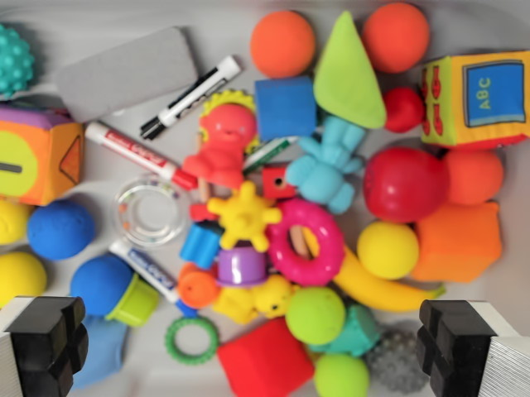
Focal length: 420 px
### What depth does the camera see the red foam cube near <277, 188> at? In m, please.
About 0.425 m.

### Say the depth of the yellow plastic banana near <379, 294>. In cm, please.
The yellow plastic banana near <379, 294> sits about 45.4 cm away.

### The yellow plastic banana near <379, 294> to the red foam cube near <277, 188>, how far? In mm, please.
approx 161 mm

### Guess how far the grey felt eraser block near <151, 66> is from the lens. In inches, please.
Roughly 15.5 in.

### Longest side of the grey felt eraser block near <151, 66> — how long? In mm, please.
close to 129 mm

